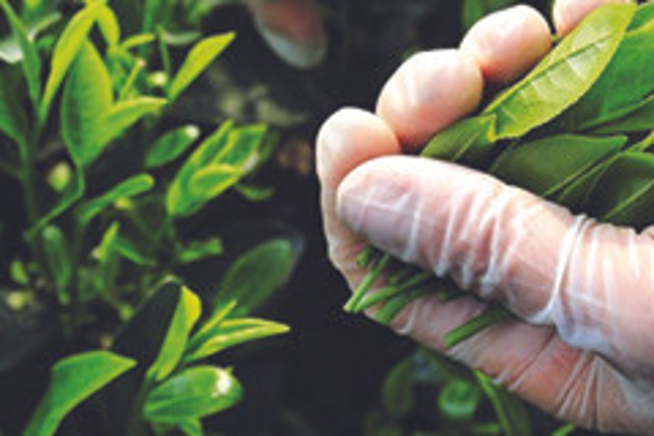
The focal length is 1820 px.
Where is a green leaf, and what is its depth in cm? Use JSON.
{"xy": [551, 80], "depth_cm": 38.7}
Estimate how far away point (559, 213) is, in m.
0.40
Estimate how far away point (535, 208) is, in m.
0.40
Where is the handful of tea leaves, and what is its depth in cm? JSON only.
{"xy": [625, 123], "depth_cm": 38.8}
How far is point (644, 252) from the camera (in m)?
0.40
